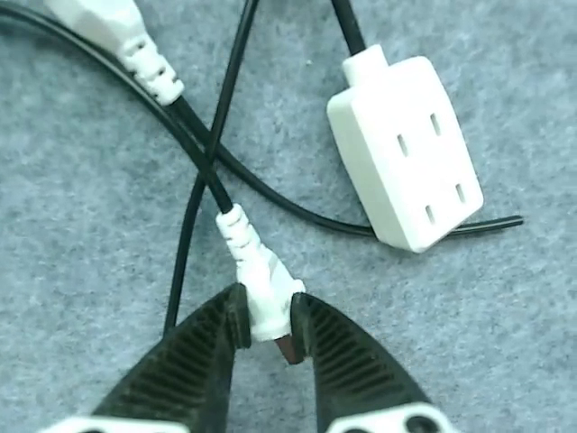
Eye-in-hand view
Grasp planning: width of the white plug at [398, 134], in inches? Around 1.3 inches, I'd say.
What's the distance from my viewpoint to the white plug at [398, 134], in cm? It's about 11.0 centimeters away.
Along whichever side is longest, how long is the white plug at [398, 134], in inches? I'd say 2.2 inches.
